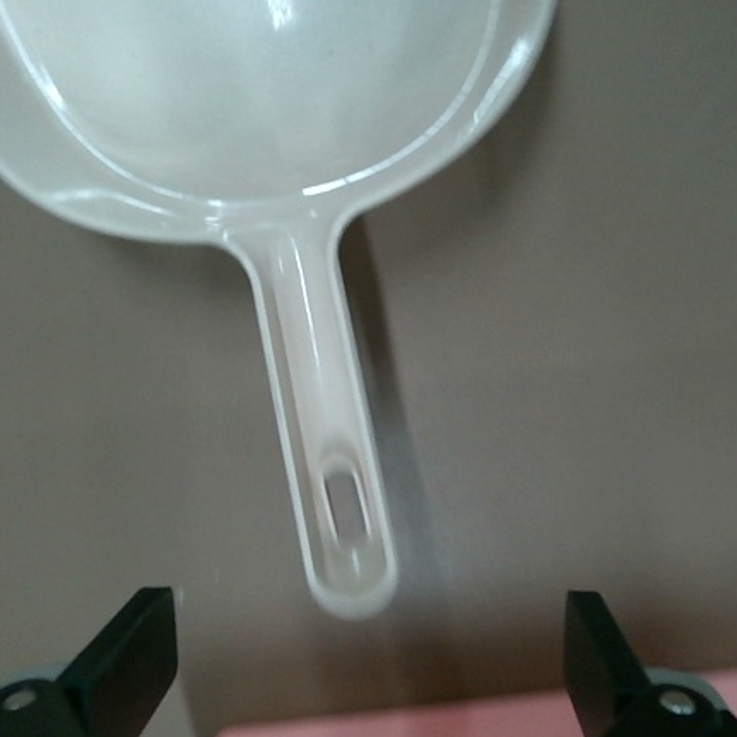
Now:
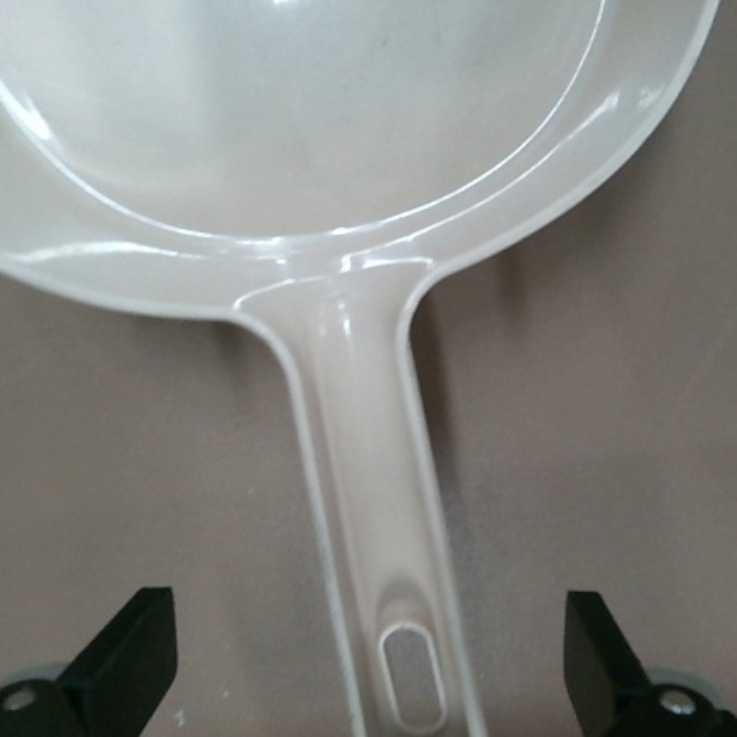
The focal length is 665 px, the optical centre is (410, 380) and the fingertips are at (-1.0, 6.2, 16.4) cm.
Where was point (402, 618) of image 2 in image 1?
[337, 461]
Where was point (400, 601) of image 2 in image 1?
[336, 451]
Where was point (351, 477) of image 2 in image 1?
[301, 360]
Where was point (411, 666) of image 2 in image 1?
[344, 497]
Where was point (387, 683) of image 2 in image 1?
[327, 510]
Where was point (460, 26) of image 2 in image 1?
[387, 39]
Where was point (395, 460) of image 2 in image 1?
[330, 347]
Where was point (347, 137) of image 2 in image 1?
[304, 123]
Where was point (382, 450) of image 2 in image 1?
[321, 340]
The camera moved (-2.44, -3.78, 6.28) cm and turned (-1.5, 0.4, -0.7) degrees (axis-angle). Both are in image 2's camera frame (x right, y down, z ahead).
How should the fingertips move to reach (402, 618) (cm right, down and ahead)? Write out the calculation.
Same point in image 1: (337, 461)
Lens distortion: small
With the camera's turn undone = (337, 461) rotated by (1.5, -0.4, 0.7) degrees = (332, 443)
Parallax in y = 443 − 618 = -175 px
Pixels from centre = 443 − 380 = 63 px
Depth = (focal length × move down − pixels from centre × move ahead) ÷ parallax = (665 × (-3.78) − 63 × 6.28) ÷ (-175) = (-2513.7 − 395.64) ÷ (-175) = -2909.34 ÷ (-175) = 16.6 cm
Right of the camera = (x − centre x) × depth ÷ focal length = (402 − 410) × 16.6 ÷ 665 = -0.2 cm
Down from the camera = (y − centre y) × depth ÷ focal length = (618 − 380) × 16.6 ÷ 665 = 5.9 cm
Offset = (right, down, depth) − fingertips = (-0.2, 5.9, 16.6) − (-1.0, 6.2, 16.4) = (0.8, -0.3, 0.2) cm
Would the fingertips close on that exact spot? yes
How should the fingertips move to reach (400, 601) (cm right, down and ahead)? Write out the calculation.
Same point in image 1: (336, 451)
Lens distortion: small
With the camera's turn undone = (336, 451) rotated by (1.5, -0.4, 0.7) degrees = (331, 433)
Parallax in y = 433 − 601 = -168 px
Pixels from centre = 433 − 380 = 53 px
Depth = (focal length × move down − pixels from centre × move ahead) ÷ parallax = (665 × (-3.78) − 53 × 6.28) ÷ (-168) = (-2513.7 − 332.84) ÷ (-168) = -2846.54 ÷ (-168) = 16.9 cm
Right of the camera = (x − centre x) × depth ÷ focal length = (400 − 410) × 16.9 ÷ 665 = -0.3 cm
Down from the camera = (y − centre y) × depth ÷ focal length = (601 − 380) × 16.9 ÷ 665 = 5.6 cm
Offset = (right, down, depth) − fingertips = (-0.3, 5.6, 16.9) − (-1.0, 6.2, 16.4) = (0.7, -0.6, 0.5) cm
Would the fingertips close on that exact spot? maybe
